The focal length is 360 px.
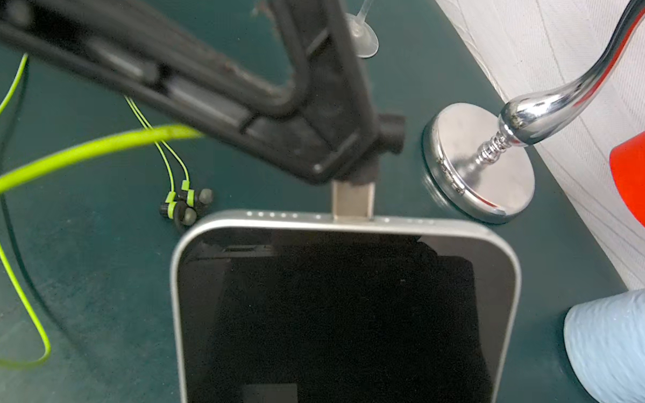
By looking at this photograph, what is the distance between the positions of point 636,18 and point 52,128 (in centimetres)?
45.9

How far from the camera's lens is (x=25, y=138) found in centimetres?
27.2

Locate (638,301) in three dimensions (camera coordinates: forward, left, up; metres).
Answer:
(0.329, -0.298, -0.088)

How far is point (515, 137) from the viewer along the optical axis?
38.2cm

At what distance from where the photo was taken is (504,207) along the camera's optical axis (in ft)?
1.372

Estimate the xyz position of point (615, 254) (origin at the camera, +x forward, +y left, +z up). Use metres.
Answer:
(0.490, -0.405, -0.070)

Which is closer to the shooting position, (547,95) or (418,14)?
(547,95)

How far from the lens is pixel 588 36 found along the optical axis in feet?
1.675

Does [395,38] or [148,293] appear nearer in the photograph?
[148,293]

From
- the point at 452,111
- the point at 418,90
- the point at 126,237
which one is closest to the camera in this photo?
the point at 126,237

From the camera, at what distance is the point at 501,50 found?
0.596 meters

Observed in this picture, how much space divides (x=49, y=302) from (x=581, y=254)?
573 mm

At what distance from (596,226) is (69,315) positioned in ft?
2.010

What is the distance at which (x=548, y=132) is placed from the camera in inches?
14.18

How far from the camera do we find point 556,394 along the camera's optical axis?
34.3 centimetres

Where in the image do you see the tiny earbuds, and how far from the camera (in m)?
(179, 207), 0.274 m

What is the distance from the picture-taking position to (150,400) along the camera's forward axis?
219 mm

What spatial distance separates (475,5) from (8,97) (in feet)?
2.052

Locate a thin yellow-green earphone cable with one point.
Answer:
(69, 154)
